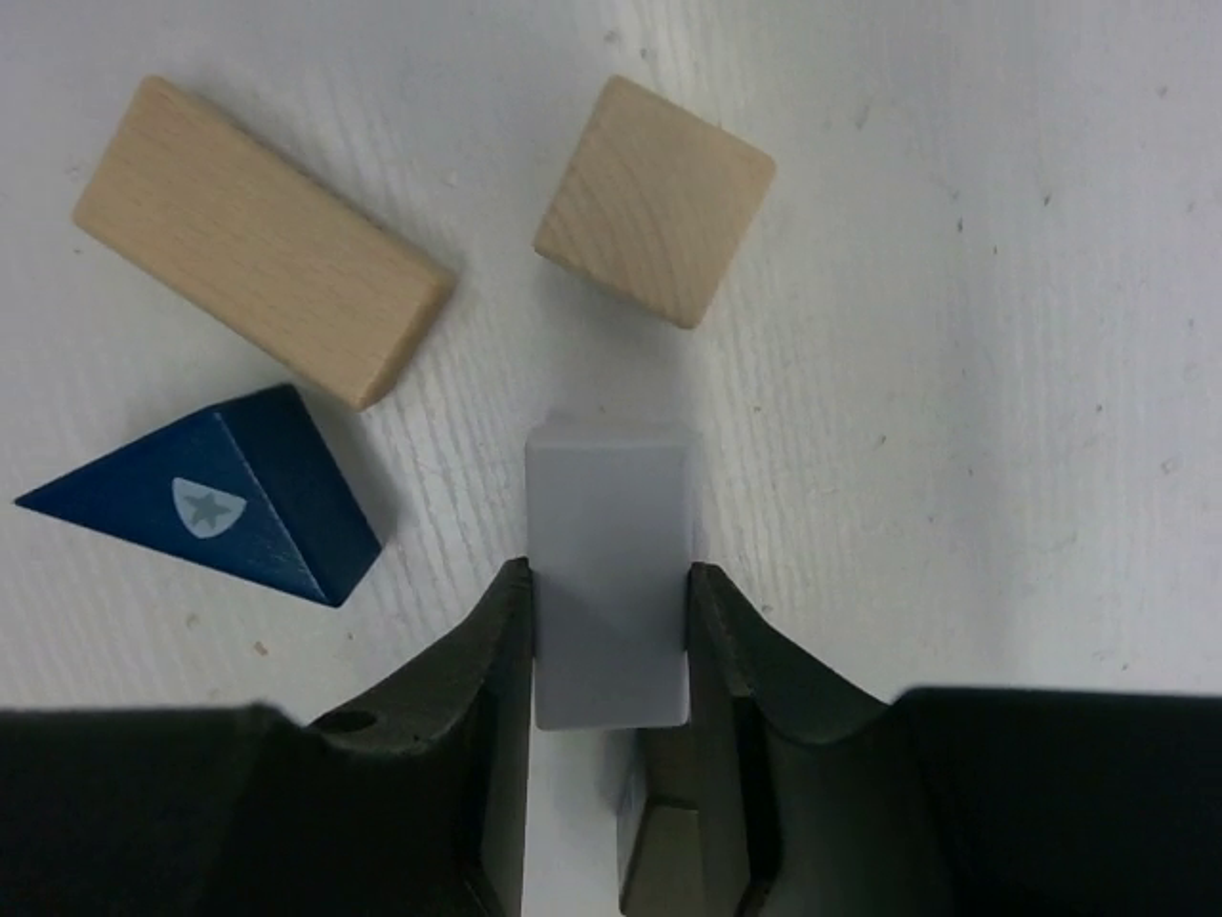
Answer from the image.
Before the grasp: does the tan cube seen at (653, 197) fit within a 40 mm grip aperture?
Yes.
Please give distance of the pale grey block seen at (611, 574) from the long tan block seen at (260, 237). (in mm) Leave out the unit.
87
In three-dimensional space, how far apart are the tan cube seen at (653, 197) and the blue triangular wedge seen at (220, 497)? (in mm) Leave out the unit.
88
